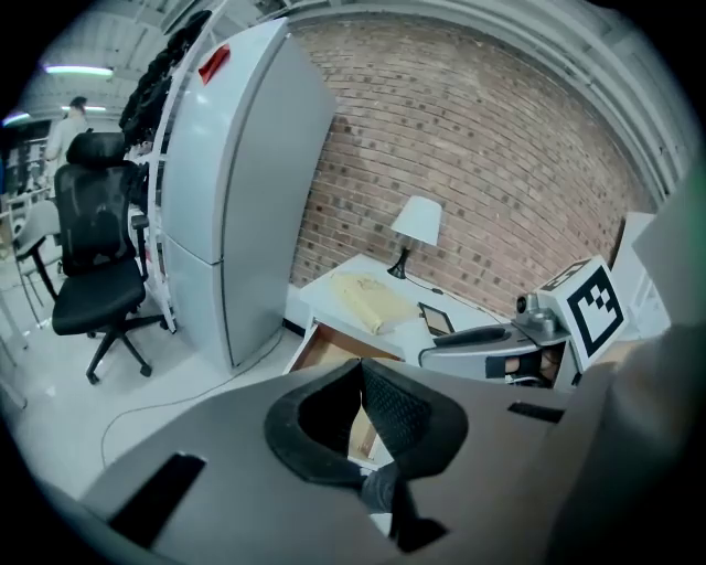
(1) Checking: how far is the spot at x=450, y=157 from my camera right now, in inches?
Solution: 26.0 inches
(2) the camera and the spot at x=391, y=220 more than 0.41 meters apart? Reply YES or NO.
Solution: YES
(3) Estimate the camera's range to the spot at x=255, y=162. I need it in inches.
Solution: 17.5 inches
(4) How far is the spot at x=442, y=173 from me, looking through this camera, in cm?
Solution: 70.1 centimeters
